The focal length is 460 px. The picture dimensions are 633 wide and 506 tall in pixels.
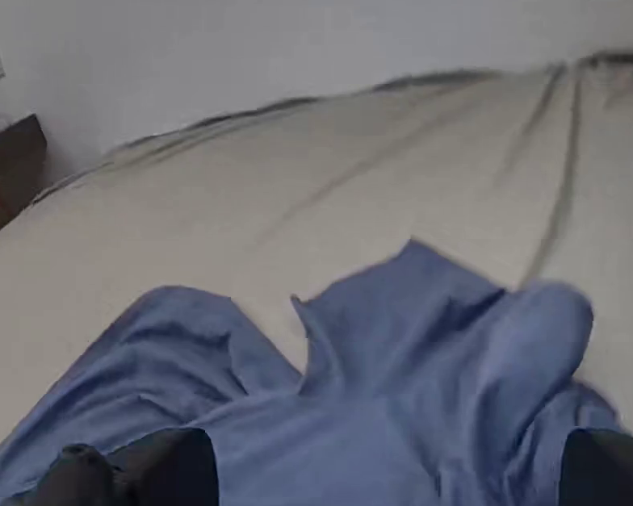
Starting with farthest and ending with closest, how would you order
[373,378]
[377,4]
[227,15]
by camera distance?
[227,15] > [377,4] > [373,378]

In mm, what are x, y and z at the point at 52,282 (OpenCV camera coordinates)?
(-455, 51, 715)

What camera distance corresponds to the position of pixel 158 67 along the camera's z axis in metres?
1.374

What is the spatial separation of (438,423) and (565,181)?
400 millimetres

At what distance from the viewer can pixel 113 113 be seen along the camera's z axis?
1.513m

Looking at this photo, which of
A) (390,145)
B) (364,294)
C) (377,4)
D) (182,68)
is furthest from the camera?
(182,68)

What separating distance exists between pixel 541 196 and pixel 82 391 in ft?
1.887

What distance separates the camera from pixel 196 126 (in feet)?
4.688

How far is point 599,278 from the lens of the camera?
1.206 ft

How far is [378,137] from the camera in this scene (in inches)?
33.93

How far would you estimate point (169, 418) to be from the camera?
38.5 centimetres

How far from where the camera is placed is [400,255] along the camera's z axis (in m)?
0.483

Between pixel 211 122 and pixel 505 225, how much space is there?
1157 millimetres

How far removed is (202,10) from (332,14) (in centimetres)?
40.1

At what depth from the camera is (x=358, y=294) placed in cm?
43.8

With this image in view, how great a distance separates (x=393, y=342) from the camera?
0.368m

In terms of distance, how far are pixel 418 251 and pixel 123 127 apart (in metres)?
1.407

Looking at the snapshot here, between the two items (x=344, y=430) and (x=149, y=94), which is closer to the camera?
(x=344, y=430)

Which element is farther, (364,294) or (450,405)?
(364,294)

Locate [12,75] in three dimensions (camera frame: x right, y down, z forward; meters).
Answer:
(-1.247, -0.686, 1.520)

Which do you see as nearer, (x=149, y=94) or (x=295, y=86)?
(x=295, y=86)

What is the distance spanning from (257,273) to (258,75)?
37.51 inches

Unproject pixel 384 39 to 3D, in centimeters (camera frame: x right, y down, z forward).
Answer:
(17.5, -58.9, 116.5)
